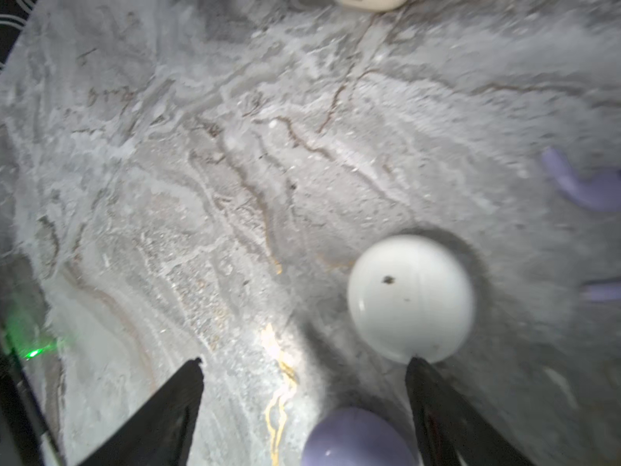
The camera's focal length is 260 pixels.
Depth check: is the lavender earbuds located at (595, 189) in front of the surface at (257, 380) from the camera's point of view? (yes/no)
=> yes
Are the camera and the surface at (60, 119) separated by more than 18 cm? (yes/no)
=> yes
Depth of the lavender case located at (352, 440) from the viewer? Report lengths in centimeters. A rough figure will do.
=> Somewhere near 11 cm.
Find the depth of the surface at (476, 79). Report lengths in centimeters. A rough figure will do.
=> Around 12 cm.
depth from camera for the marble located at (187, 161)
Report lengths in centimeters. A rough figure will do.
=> Its depth is about 17 cm.
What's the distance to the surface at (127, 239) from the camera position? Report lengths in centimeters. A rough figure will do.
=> Its depth is about 18 cm.
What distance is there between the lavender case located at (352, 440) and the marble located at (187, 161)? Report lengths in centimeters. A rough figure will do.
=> Estimated: 17 cm.
